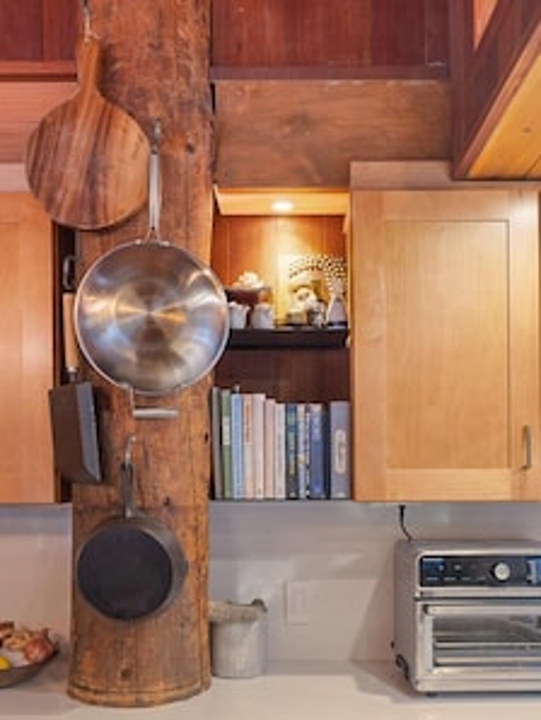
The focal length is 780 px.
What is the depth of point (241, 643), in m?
1.876
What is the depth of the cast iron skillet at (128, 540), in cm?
161.6
